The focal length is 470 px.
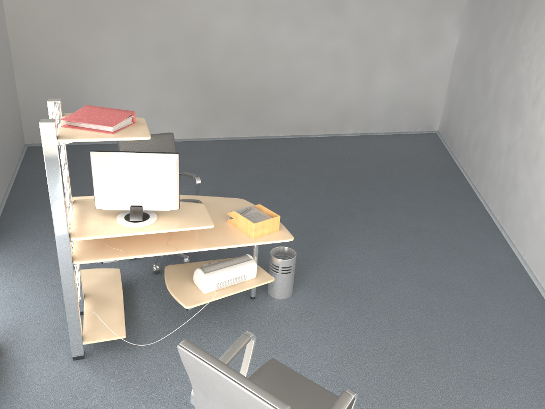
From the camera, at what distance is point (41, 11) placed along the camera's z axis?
6071 millimetres

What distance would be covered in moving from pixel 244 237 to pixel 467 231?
304cm

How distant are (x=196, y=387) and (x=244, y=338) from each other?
1.20ft

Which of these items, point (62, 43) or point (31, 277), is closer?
point (31, 277)

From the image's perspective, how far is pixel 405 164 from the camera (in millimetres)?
7052

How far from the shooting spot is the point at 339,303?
3786 mm

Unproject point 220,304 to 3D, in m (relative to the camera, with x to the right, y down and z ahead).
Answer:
(-0.41, 0.78, 3.68)

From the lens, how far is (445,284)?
13.6ft

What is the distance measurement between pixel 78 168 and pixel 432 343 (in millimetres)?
4718

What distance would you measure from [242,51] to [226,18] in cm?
53

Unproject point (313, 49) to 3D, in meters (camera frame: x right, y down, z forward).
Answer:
(0.64, -2.45, 7.45)

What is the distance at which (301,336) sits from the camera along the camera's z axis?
3.40m

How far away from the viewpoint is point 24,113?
650cm

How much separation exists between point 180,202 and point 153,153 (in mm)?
484

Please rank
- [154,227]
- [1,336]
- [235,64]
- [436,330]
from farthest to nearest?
[235,64]
[436,330]
[1,336]
[154,227]

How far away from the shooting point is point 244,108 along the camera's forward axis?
24.6ft

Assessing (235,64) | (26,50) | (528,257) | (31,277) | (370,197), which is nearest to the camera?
(31,277)

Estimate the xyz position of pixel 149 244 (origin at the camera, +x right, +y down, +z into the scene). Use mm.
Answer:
(-780, 252, 2999)

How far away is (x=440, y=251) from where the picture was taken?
15.4 ft

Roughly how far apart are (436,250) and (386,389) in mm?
2062

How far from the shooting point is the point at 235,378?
5.27 ft

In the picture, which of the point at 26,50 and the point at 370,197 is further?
the point at 26,50

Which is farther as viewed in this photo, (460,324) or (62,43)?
(62,43)
